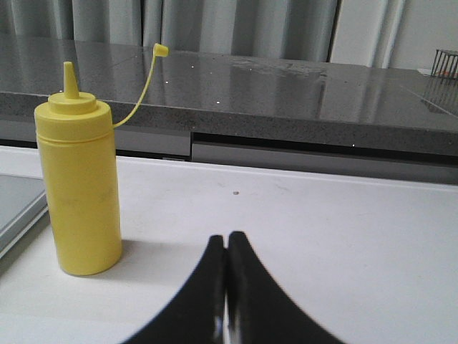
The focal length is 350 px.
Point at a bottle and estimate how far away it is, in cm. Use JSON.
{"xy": [75, 134], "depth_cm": 28.6}
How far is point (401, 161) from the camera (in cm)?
59.7
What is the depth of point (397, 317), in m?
0.33
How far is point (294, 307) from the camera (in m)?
0.07
